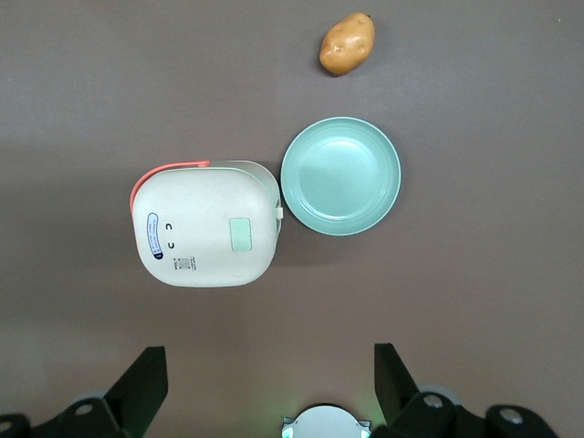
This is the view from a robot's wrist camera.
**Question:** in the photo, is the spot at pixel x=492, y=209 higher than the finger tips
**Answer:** yes

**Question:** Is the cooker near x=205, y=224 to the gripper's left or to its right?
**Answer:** left

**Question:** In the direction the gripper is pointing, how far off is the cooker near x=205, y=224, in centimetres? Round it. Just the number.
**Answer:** 30

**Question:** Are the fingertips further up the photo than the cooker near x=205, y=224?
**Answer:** no

